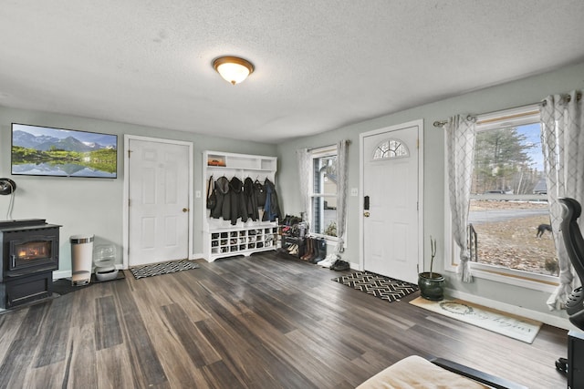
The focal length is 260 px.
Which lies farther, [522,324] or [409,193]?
[409,193]

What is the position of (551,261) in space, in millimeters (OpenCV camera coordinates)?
(2553, 664, 2541)

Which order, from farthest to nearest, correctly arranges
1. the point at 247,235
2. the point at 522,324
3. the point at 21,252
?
the point at 247,235, the point at 21,252, the point at 522,324

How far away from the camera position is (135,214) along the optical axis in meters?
4.37

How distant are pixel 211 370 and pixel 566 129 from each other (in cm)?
359

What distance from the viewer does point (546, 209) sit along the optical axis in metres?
2.58

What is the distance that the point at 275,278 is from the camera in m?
3.85

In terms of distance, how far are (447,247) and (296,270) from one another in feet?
7.34

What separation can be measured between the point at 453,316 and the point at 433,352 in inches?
30.4

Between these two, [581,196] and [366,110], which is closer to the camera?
[581,196]

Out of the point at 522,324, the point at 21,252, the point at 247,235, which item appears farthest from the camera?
the point at 247,235

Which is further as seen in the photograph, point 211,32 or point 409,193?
point 409,193

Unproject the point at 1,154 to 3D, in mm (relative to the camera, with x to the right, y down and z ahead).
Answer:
(-3867, -534, 3438)

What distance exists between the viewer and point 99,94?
3.07m

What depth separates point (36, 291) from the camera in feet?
9.93

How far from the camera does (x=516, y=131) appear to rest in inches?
110

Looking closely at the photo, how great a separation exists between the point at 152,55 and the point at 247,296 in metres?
2.71

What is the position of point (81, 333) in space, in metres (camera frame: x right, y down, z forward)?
(-1.89, 1.25, 2.32)

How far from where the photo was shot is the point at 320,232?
17.2 feet

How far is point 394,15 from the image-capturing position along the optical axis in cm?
173

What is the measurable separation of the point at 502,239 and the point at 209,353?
3196 millimetres

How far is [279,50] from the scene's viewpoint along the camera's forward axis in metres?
2.16

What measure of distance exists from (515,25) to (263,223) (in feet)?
15.6
